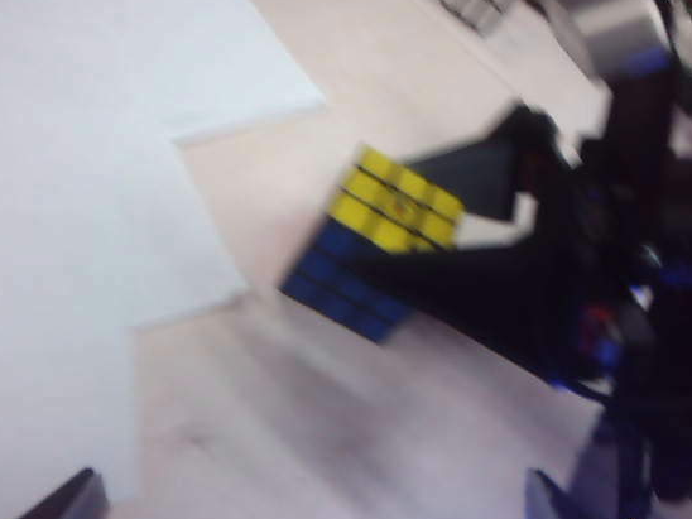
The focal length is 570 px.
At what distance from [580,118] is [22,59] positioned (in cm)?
44.2

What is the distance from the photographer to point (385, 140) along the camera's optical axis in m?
0.37

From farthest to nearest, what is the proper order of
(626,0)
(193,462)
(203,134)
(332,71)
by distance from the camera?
1. (332,71)
2. (203,134)
3. (193,462)
4. (626,0)

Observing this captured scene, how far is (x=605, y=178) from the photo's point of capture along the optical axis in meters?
0.22

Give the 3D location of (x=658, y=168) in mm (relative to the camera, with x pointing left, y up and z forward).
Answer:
(-115, 34, 207)

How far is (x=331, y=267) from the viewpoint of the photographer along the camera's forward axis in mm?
249

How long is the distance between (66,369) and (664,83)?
0.758ft

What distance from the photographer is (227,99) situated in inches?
12.99

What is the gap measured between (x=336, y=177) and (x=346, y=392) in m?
0.13

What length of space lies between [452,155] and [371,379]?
11.4 centimetres

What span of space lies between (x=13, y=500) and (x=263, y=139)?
0.683ft

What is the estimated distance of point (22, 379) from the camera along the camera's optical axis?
0.665ft

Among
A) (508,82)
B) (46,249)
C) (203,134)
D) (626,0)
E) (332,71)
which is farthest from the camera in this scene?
(508,82)

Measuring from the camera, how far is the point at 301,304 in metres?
0.27

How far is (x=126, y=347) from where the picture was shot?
22.4 centimetres

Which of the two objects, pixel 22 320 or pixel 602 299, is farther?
pixel 22 320

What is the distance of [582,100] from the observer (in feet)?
1.78

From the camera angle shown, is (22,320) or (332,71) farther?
(332,71)

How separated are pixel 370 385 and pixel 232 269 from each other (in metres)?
0.08

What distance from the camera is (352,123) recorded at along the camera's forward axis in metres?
0.37

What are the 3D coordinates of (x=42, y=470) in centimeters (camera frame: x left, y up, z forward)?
(9.7, -6.8, 19.0)

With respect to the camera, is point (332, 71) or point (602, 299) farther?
point (332, 71)

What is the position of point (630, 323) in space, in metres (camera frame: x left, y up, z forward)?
(-0.092, -0.021, 0.182)
